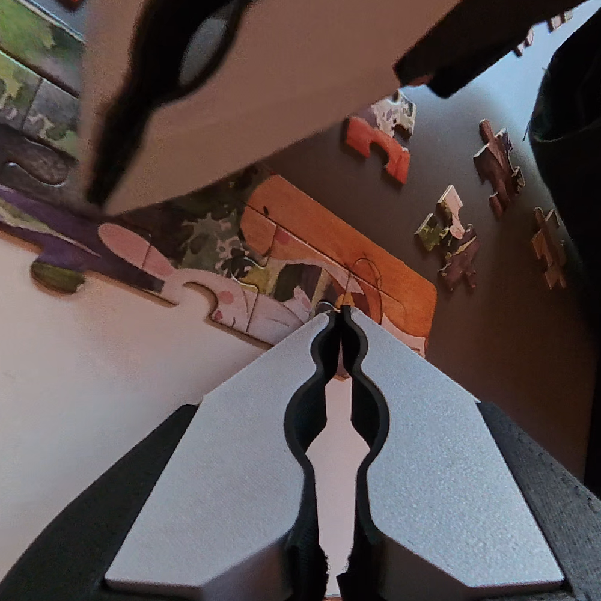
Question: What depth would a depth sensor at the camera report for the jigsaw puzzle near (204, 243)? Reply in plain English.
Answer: Looking through the camera, the jigsaw puzzle near (204, 243) is about 5.2 inches away.

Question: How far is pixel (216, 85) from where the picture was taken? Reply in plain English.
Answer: In camera coordinates, pixel (216, 85) has a depth of 3.5 inches.

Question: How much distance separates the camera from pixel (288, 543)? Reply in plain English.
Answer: The distance between the lens and pixel (288, 543) is 2.6 inches.

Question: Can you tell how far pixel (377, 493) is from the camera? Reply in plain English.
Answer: The camera is separated from pixel (377, 493) by 2.9 inches.

